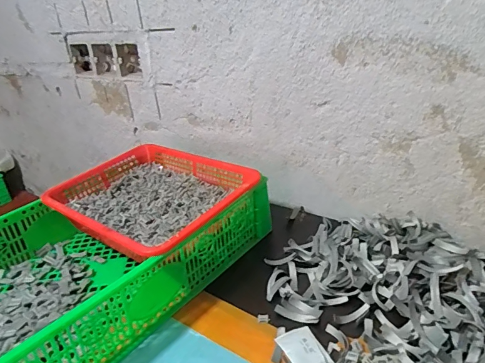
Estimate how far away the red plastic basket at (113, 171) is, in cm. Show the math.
Endpoints: (41, 199), (260, 175)
True size ~ 35.6 cm
Size in the image = sqrt((260 - 41)**2 + (199 - 175)**2) = 220 px
Focal length ~ 400 px
Depth = focal length * true size / size in the image = 400 * 35.6 / 220 = 64.7 cm
